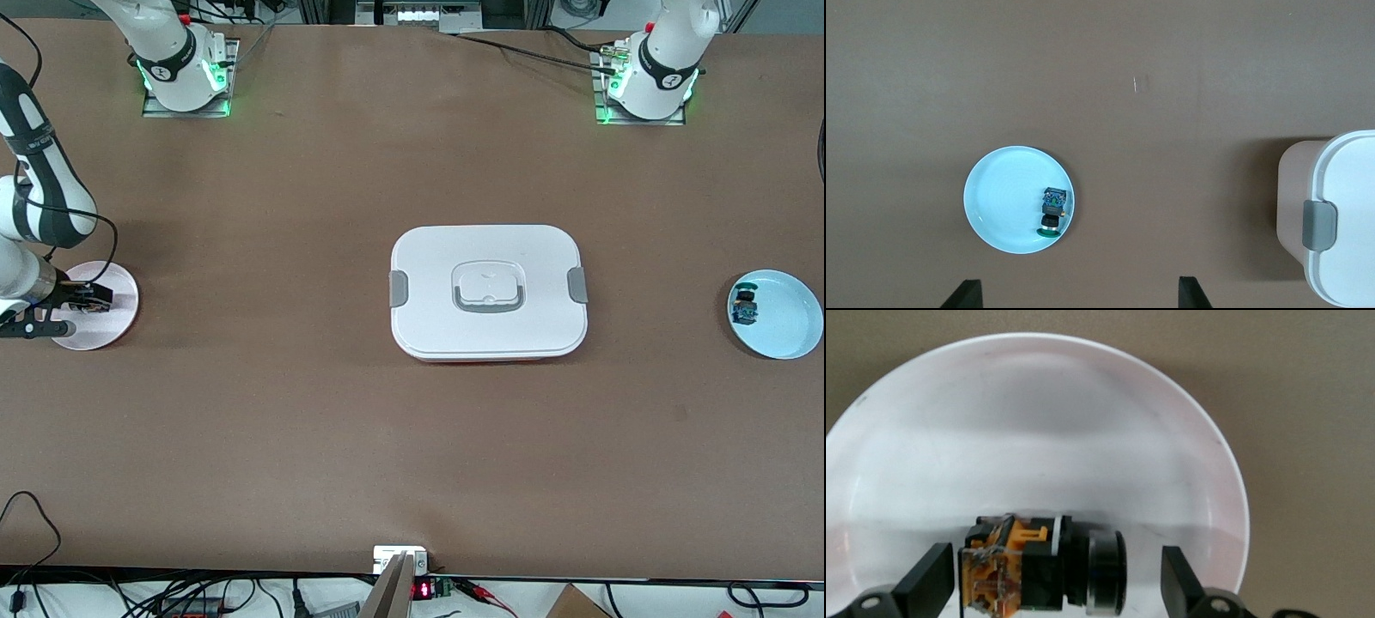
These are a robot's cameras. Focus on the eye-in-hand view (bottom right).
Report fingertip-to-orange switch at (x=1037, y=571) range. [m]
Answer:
It measures 0.027 meters.
